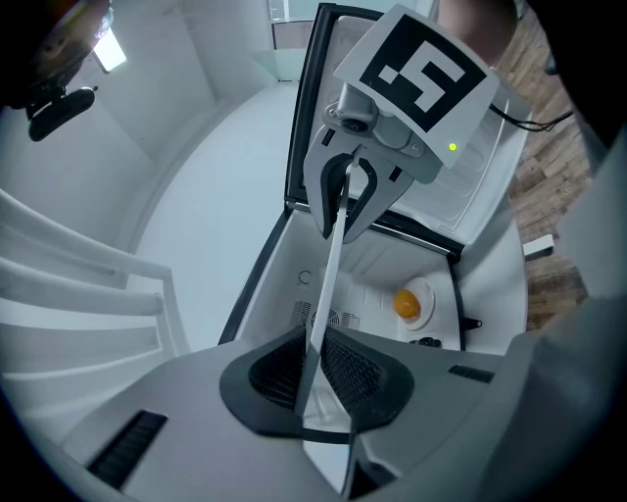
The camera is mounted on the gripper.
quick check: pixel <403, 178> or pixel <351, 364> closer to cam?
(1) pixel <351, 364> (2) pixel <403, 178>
(1)
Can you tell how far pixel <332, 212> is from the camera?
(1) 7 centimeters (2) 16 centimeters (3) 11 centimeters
(2)
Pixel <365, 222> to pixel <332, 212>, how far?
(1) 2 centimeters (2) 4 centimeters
(2)
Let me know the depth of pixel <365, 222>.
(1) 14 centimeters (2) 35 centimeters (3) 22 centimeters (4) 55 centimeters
(1)
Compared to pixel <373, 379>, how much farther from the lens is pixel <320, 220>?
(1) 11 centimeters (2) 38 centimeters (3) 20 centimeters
(1)
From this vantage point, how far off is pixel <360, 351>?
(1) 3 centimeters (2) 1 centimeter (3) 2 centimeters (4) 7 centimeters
(4)
